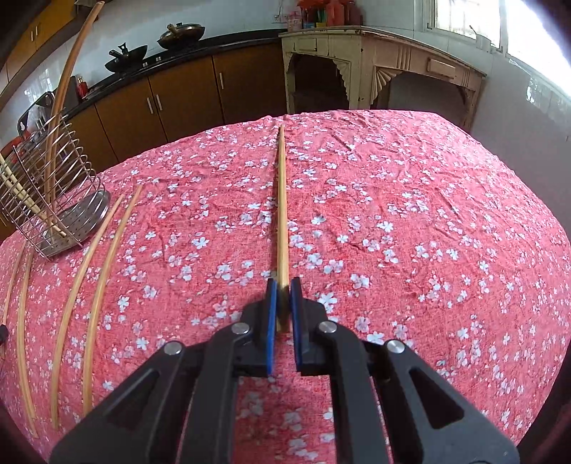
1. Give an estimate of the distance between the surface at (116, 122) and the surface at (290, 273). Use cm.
140.5
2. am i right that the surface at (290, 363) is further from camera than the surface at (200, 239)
No.
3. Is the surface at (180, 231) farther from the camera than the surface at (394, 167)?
No.
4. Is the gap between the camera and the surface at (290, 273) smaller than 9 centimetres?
No.
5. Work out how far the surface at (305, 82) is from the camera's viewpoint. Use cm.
105.6
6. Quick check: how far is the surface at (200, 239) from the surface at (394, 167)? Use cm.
20.8
